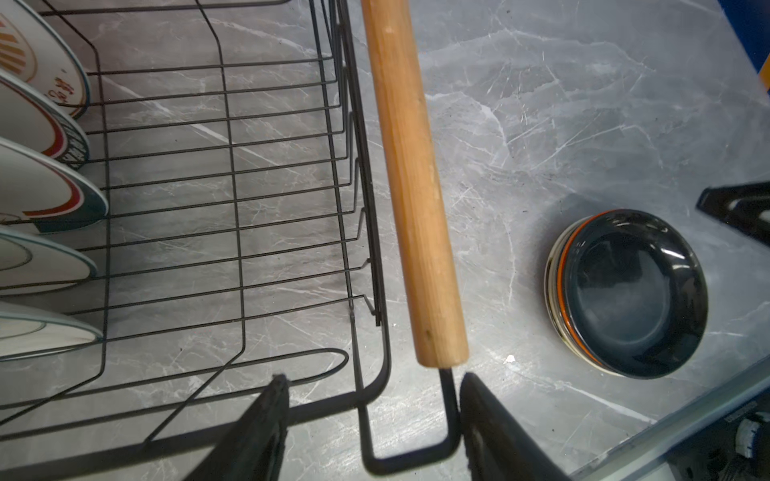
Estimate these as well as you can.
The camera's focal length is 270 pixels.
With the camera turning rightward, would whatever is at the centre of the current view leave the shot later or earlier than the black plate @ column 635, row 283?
earlier

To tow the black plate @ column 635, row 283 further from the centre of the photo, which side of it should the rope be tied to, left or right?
right

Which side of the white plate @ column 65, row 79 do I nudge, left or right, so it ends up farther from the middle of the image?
right

